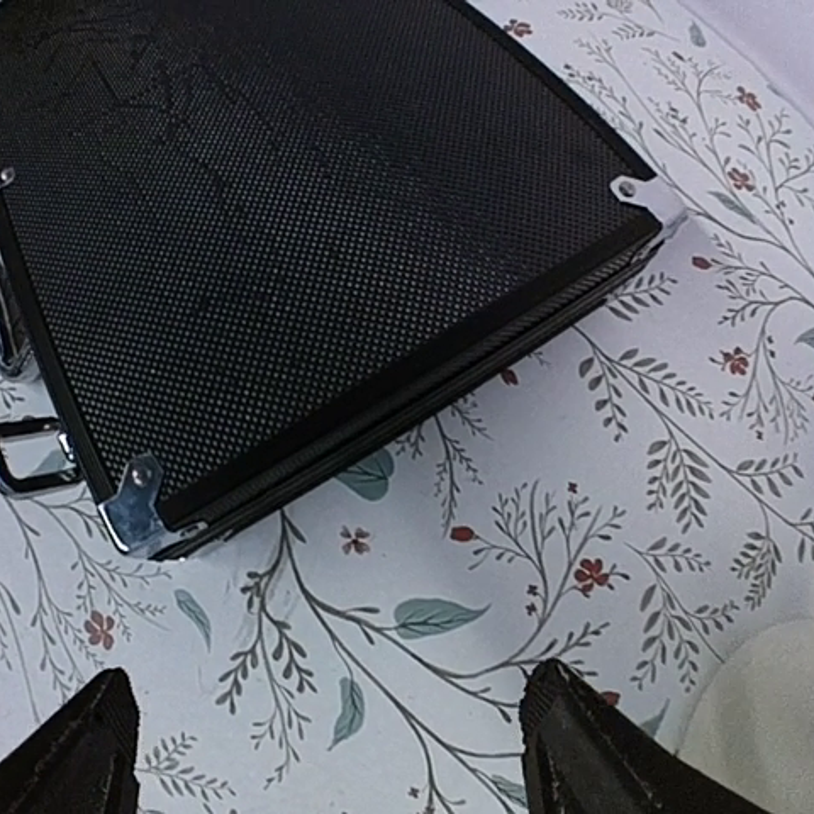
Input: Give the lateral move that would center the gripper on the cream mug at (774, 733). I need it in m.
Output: Right 0.163 meters.
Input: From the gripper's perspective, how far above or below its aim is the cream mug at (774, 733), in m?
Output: Down 0.082 meters.
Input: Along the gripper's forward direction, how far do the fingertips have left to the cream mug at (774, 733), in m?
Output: 0.014 meters.
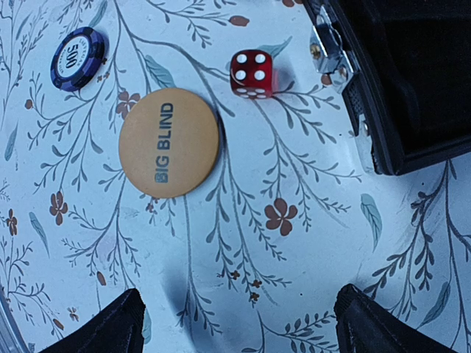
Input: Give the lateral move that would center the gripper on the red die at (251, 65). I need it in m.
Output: Right 0.004 meters.
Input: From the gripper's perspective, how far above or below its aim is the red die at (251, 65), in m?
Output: Up 0.087 meters.
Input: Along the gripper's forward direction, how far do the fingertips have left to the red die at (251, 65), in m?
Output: 0.032 meters.
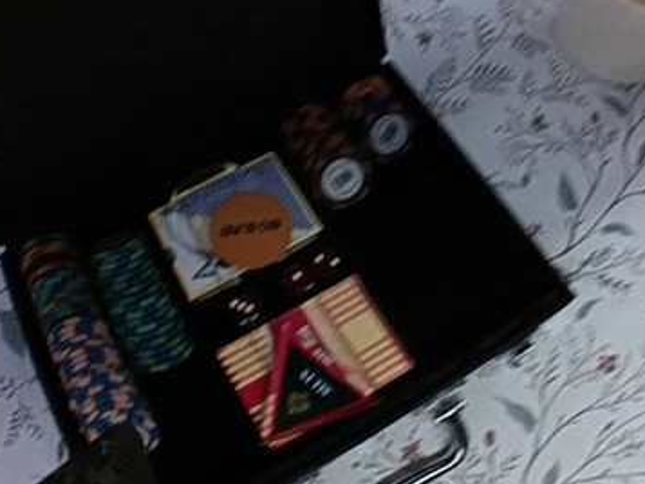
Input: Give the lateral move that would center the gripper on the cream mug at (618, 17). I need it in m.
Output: Right 0.156 meters.
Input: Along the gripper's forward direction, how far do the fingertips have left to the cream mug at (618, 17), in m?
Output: 0.365 meters.
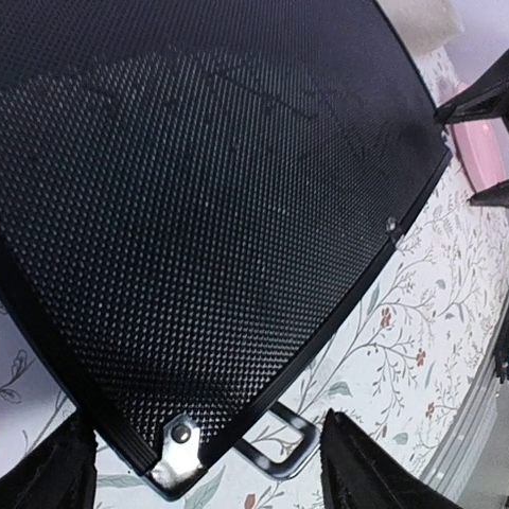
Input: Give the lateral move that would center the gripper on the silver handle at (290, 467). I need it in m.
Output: Right 0.028 meters.
